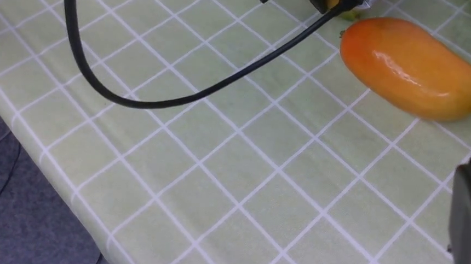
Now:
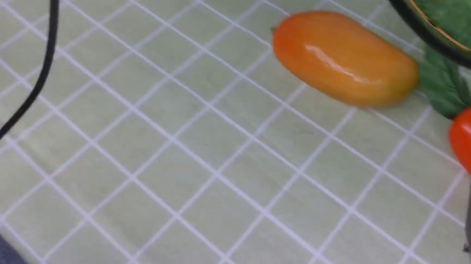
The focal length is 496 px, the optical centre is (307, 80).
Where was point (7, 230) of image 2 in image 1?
[80, 203]
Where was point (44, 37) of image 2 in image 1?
[123, 23]
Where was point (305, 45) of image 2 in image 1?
[374, 51]
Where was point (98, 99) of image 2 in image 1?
[170, 87]
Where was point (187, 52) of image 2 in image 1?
[256, 49]
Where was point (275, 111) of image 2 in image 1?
[338, 114]
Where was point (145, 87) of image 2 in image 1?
[215, 79]
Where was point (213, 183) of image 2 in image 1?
[275, 178]
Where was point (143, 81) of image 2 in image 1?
[213, 73]
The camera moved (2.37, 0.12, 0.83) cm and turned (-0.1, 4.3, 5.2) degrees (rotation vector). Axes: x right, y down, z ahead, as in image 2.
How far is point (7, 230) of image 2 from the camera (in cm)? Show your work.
In image 1: (80, 203)
Lens distortion: small
Without the rotation = (80, 203) rotated by (0.1, -4.3, -5.2) degrees = (46, 229)
Shift in x = 46 − 7 = 39 px
Pixels from centre = 46 − 307 = -261 px
Depth = (focal length × move right − pixels from centre × move ahead) ÷ shift = (496 × 2.37 − (-261) × 0.83) ÷ 39 = (1175.52 − (-216.63)) ÷ 39 = 1392.15 ÷ 39 = 35.7 cm
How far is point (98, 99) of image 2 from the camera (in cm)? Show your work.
In image 1: (170, 87)
Lens distortion: small
Without the rotation = (170, 87) rotated by (0.1, -4.3, -5.2) degrees = (130, 101)
Shift in x = 130 − 98 = 32 px
Pixels from centre = 130 − 307 = -177 px
Depth = (focal length × move right − pixels from centre × move ahead) ÷ shift = (496 × 2.37 − (-177) × 0.83) ÷ 32 = (1175.52 − (-146.91)) ÷ 32 = 1322.43 ÷ 32 = 41.3 cm
